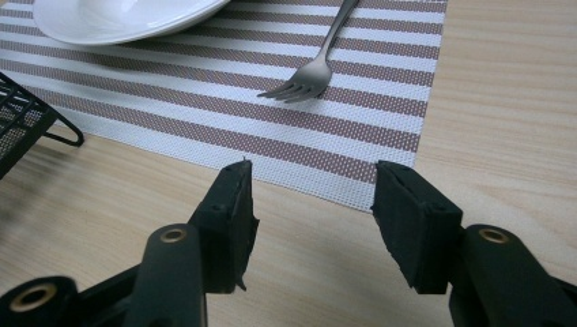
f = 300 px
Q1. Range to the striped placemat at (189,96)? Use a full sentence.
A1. The striped placemat at (189,96) appears at a camera distance of 19.8 centimetres.

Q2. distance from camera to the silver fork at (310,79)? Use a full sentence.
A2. Relative to the camera, the silver fork at (310,79) sits at a depth of 18.1 centimetres.

